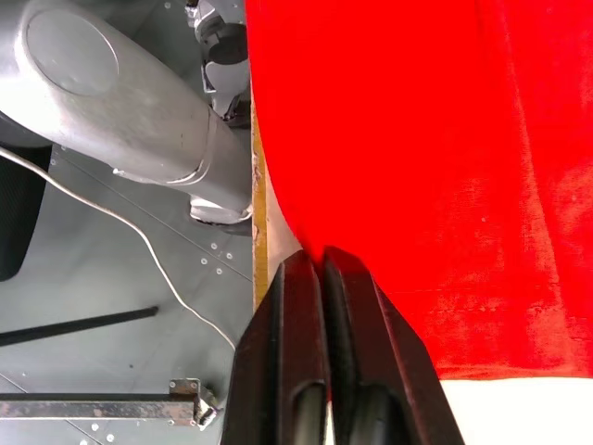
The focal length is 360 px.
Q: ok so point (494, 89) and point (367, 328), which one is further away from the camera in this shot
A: point (494, 89)
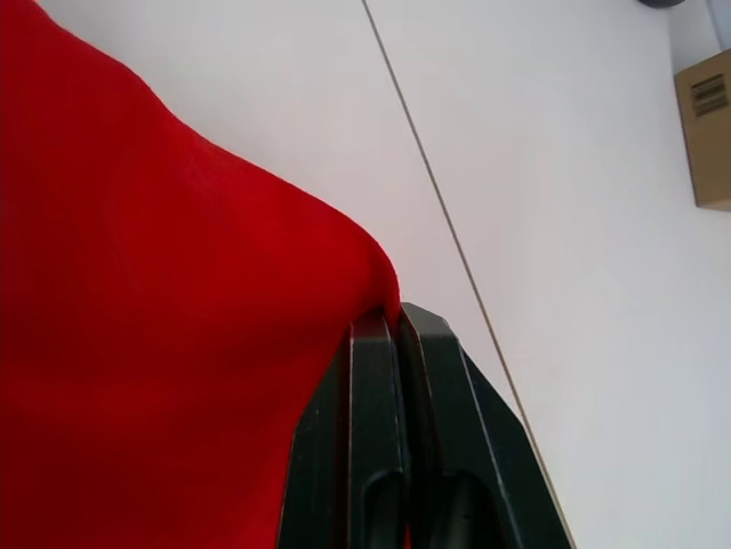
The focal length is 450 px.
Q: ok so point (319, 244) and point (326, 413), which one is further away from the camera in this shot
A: point (319, 244)
